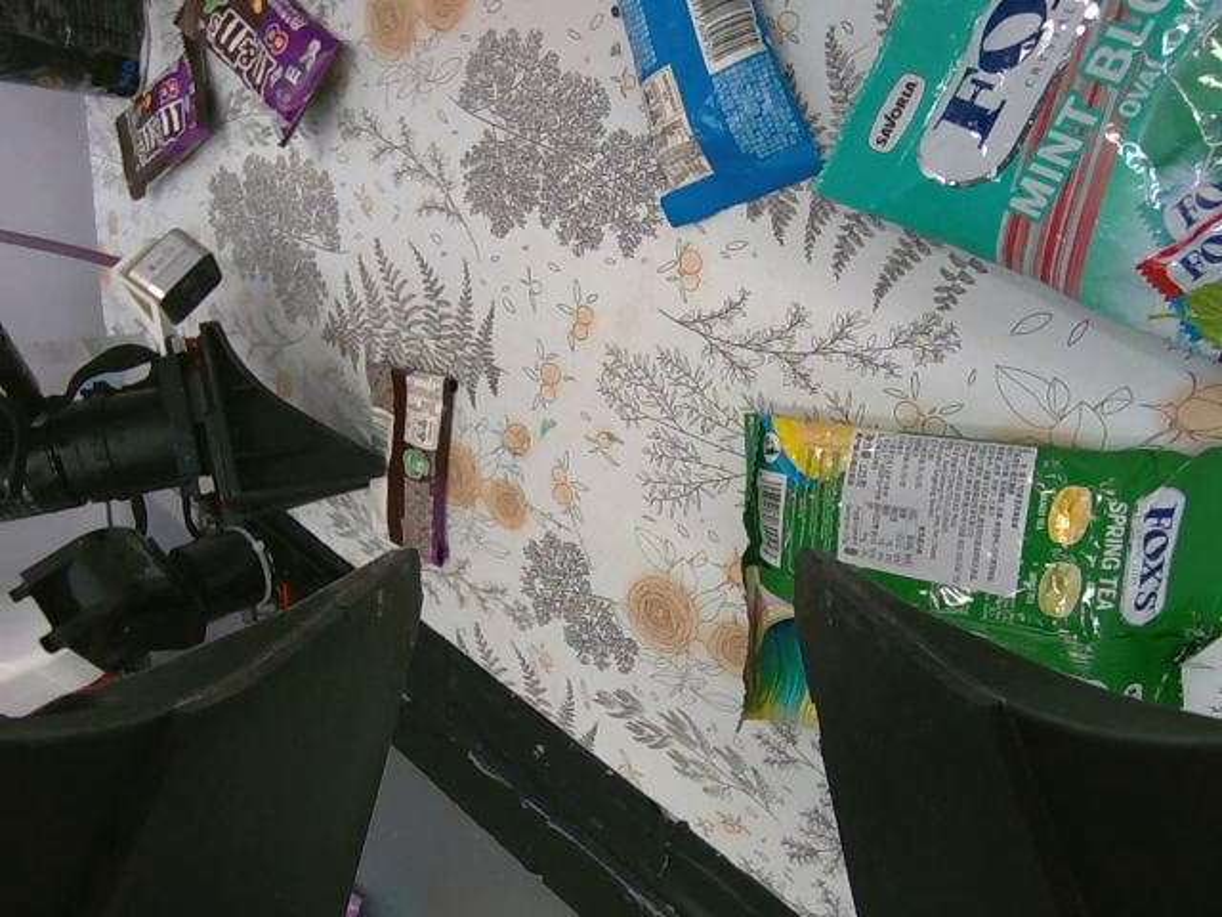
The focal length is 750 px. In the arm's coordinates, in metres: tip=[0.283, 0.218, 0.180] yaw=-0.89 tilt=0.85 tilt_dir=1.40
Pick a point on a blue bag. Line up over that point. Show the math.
Blue bag: at (732, 132)
Spot straight below the gripper: (870, 429)
Error right in the image: about -0.056 m
Error up in the image: about 0.102 m
Image right, in the arm's axes = (cos(yaw), sin(yaw)) = (cos(-0.89), sin(-0.89)) = (0.629, -0.777)
Image up, in the arm's axes = (-sin(yaw), cos(yaw)) = (0.777, 0.629)
Move = error right * image right + error up * image up = -0.056 * (0.629, -0.777) + 0.102 * (0.777, 0.629) = (0.044, 0.108) m
Goal = tip + move = (0.283, 0.218) + (0.044, 0.108) = (0.327, 0.326) m
Distance to move = sqrt(0.044^2 + 0.108^2) = 0.117 m
Lined up to begin with (within 0.02 m)? 0.117 >= 0.02, so no
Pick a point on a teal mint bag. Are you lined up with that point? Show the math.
Teal mint bag: at (1041, 134)
Spot straight below the gripper: (870, 429)
Error right in the image: about 0.044 m
Error up in the image: about 0.093 m
Image right, in the arm's axes = (cos(yaw), sin(yaw)) = (cos(-0.89), sin(-0.89)) = (0.629, -0.777)
Image up, in the arm's axes = (-sin(yaw), cos(yaw)) = (0.777, 0.629)
Move = error right * image right + error up * image up = 0.044 * (0.629, -0.777) + 0.093 * (0.777, 0.629) = (0.100, 0.024) m
Goal = tip + move = (0.283, 0.218) + (0.100, 0.024) = (0.383, 0.242) m
Distance to move = sqrt(0.100^2 + 0.024^2) = 0.103 m
Lined up (within 0.02 m)? 0.103 >= 0.02, so no
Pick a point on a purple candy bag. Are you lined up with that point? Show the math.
Purple candy bag: at (281, 52)
Spot straight below the gripper: (870, 429)
Error right in the image: about -0.329 m
Error up in the image: about 0.169 m
Image right, in the arm's axes = (cos(yaw), sin(yaw)) = (cos(-0.89), sin(-0.89)) = (0.629, -0.777)
Image up, in the arm's axes = (-sin(yaw), cos(yaw)) = (0.777, 0.629)
Move = error right * image right + error up * image up = -0.329 * (0.629, -0.777) + 0.169 * (0.777, 0.629) = (-0.076, 0.362) m
Goal = tip + move = (0.283, 0.218) + (-0.076, 0.362) = (0.207, 0.580) m
Distance to move = sqrt((-0.076)^2 + 0.362^2) = 0.370 m
Lined up (within 0.02 m)? 0.370 >= 0.02, so no
